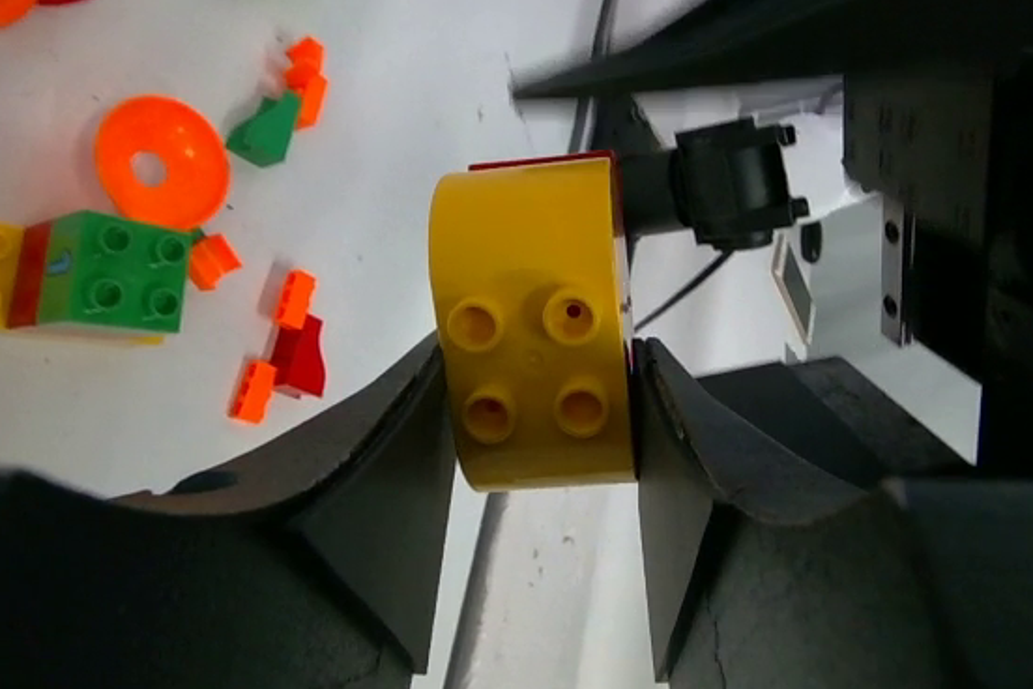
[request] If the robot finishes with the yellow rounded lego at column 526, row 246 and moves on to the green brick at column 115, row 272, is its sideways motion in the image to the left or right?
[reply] Left
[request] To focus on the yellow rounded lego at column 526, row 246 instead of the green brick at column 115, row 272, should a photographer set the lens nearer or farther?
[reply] Nearer
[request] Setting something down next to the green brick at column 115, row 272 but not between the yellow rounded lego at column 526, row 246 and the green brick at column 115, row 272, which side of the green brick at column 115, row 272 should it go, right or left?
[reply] Left
